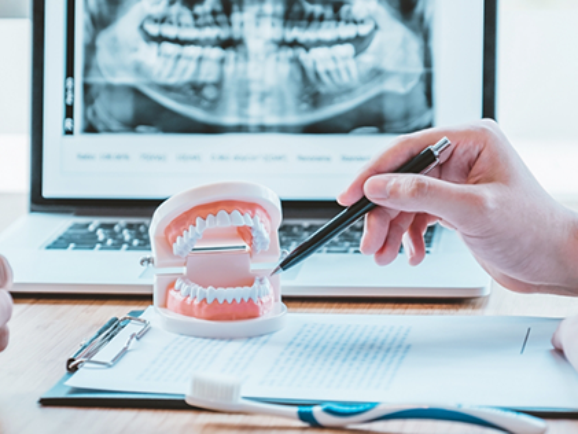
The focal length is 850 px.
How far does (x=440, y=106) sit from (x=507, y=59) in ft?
1.90

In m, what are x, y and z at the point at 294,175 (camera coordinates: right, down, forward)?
(0.01, -0.07, 1.34)

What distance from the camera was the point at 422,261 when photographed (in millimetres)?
1043

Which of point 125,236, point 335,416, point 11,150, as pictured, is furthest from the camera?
point 11,150

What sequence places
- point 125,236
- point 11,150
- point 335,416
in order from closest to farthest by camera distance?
point 335,416
point 125,236
point 11,150

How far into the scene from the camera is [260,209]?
845 millimetres

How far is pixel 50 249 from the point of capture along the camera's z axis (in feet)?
3.71

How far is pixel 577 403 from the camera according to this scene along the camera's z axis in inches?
25.2

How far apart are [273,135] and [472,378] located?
735 mm

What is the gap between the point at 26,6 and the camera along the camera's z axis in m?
2.00

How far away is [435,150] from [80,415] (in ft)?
1.42

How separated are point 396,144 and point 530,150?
1847mm

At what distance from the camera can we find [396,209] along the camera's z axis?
88cm

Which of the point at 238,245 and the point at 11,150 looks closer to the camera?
the point at 238,245

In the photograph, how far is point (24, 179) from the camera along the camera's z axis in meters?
2.09

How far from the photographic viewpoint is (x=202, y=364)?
0.73 meters

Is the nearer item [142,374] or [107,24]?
[142,374]

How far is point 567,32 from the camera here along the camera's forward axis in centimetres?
174

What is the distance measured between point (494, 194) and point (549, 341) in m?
0.15

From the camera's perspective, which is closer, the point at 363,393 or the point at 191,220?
the point at 363,393

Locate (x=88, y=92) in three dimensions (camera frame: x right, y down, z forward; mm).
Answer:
(-319, -198, 1348)

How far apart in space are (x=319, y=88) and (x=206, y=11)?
8.8 inches

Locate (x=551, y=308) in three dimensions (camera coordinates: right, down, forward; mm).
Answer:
(283, 99, 932)
